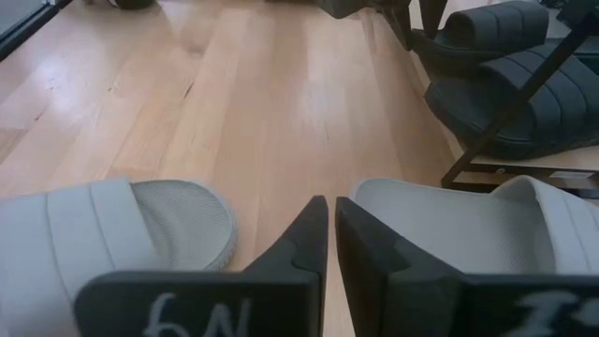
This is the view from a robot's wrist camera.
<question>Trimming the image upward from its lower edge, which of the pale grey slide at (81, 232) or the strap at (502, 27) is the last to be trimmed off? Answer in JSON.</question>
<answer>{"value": "the strap"}</answer>
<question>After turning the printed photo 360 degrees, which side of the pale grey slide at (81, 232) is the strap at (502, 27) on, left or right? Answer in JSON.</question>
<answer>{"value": "right"}</answer>
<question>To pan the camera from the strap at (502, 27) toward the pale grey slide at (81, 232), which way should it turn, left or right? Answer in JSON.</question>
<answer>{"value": "left"}</answer>
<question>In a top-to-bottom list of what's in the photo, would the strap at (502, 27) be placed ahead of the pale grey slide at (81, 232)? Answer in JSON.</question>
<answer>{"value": "yes"}</answer>
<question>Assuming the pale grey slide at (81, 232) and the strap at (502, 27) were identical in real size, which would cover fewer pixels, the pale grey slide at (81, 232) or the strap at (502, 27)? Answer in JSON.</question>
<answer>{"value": "the strap"}</answer>
